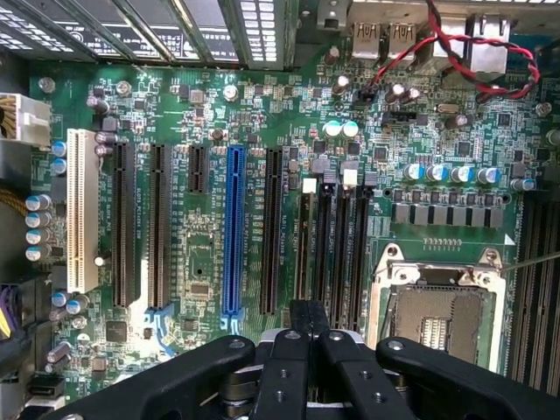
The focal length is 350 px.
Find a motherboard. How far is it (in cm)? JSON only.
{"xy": [219, 196], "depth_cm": 19.2}
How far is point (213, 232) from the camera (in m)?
0.194
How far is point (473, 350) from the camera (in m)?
0.197
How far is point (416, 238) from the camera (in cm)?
19.3
